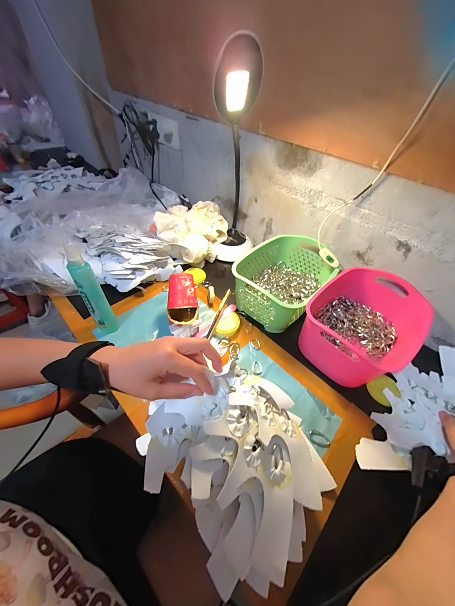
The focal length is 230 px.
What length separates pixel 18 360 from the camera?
0.902ft

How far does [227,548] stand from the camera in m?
0.263

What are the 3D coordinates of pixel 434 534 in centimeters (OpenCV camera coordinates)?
(22.7, 25.4, 24.7)

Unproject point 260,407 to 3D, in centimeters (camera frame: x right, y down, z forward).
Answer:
(4.7, 15.0, 32.3)

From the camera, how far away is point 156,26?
1.625 ft

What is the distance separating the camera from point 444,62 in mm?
321

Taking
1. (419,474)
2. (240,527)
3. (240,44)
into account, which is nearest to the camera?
(240,44)

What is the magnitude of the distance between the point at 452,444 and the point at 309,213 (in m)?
0.556

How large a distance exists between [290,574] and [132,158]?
4.227 ft

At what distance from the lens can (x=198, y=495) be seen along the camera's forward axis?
9.52 inches

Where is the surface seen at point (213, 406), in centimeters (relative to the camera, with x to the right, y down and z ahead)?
(-1.8, 13.6, 29.6)

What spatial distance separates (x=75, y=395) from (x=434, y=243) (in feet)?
2.718

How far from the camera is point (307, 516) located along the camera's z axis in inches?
12.69

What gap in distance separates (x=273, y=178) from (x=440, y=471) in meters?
0.698

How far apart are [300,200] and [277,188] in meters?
0.080

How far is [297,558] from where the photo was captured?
283mm

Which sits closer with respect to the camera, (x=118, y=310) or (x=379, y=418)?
(x=379, y=418)

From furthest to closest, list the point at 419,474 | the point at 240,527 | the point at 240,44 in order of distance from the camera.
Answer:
1. the point at 419,474
2. the point at 240,527
3. the point at 240,44

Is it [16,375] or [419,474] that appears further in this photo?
[419,474]

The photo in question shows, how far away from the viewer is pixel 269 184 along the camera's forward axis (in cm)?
66.0

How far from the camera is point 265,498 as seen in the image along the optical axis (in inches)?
10.58

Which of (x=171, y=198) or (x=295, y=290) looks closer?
(x=295, y=290)

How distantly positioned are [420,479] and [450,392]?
0.246m
